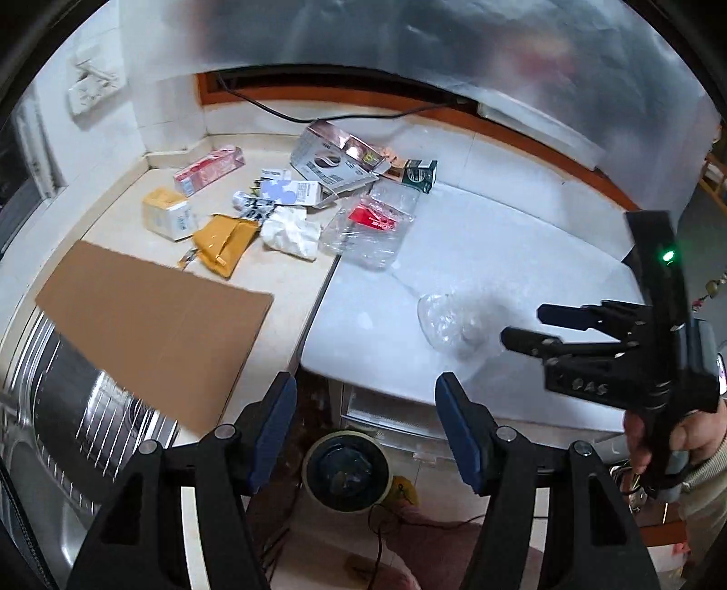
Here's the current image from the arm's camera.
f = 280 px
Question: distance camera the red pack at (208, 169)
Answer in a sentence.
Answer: Looking through the camera, the red pack at (208, 169) is about 39.0 centimeters away.

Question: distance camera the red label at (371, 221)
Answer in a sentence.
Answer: Looking through the camera, the red label at (371, 221) is about 33.3 centimeters away.

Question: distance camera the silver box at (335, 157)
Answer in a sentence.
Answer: Looking through the camera, the silver box at (335, 157) is about 41.2 centimeters away.

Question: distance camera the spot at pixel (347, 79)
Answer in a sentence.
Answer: Looking through the camera, the spot at pixel (347, 79) is about 35.1 centimeters away.

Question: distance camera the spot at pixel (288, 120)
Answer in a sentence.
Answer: Looking through the camera, the spot at pixel (288, 120) is about 38.4 centimeters away.

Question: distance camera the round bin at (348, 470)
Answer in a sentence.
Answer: Looking through the camera, the round bin at (348, 470) is about 75.3 centimeters away.

